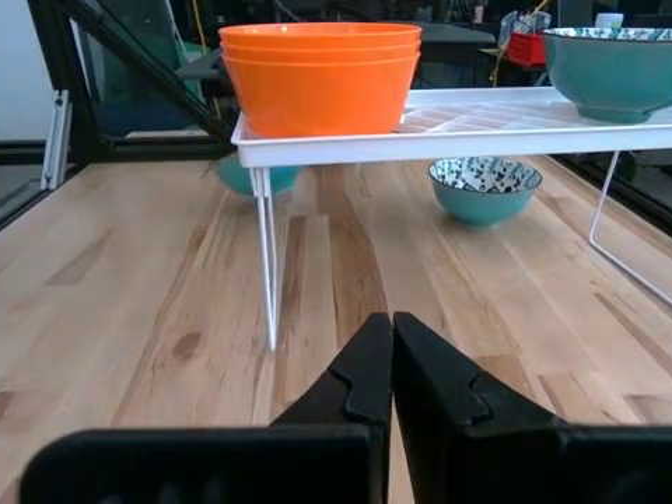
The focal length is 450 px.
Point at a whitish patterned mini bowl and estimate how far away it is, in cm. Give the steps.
Location: (469, 195)
Edges: (434, 191), (534, 191)
Apparent size = 534 - 434 = 100 px
Actual size ≈ 9.9 cm
Distance = focal length × actual size / apparent size = 450 × 9.9 / 100 = 44.5 cm
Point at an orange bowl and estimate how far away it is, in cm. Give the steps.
Location: (304, 98)
Edges: (239, 96), (407, 94)
Apparent size = √((407 - 239)² + (96 - 94)²) = 168 px
Actual size ≈ 10.4 cm
Distance = focal length × actual size / apparent size = 450 × 10.4 / 168 = 27.9 cm
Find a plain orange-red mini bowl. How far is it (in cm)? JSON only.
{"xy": [357, 55], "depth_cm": 25.4}
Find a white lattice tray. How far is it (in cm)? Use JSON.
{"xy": [518, 132], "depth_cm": 27.2}
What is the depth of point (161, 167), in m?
0.690
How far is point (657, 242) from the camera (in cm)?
47.2
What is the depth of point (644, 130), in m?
0.283
